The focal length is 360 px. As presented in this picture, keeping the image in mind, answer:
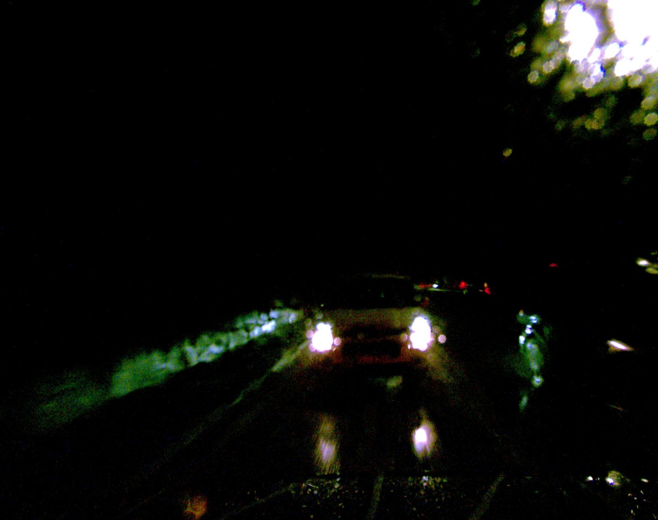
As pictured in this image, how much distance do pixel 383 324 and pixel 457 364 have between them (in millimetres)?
2609

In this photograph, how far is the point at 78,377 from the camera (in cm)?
397

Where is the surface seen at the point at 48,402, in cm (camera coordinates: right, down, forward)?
(-249, 129, 352)

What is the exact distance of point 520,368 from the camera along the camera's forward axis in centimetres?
499

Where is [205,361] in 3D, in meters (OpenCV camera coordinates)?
(-2.07, 1.73, 6.34)

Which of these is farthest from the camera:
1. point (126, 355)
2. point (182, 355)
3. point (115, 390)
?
point (182, 355)

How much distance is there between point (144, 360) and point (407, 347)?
360 centimetres

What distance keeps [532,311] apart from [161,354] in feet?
17.3

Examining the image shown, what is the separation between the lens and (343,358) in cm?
496

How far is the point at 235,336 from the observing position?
7.87m

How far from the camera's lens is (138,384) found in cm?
464

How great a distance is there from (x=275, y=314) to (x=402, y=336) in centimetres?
624

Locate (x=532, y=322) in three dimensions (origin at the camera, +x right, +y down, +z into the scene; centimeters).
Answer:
(283, 86, 460)

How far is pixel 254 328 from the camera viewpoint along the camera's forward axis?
852 cm

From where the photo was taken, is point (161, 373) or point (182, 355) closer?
point (161, 373)

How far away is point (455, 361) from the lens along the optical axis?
274 inches

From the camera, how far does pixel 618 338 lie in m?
2.78

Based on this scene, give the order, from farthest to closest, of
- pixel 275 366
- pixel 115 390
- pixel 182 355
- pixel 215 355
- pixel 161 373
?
pixel 275 366 > pixel 215 355 > pixel 182 355 > pixel 161 373 > pixel 115 390

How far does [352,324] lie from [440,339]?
18.5ft

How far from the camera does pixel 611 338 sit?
2647 mm

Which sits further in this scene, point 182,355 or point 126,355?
point 182,355

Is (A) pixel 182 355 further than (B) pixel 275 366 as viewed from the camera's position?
No

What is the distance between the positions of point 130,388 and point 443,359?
555 centimetres
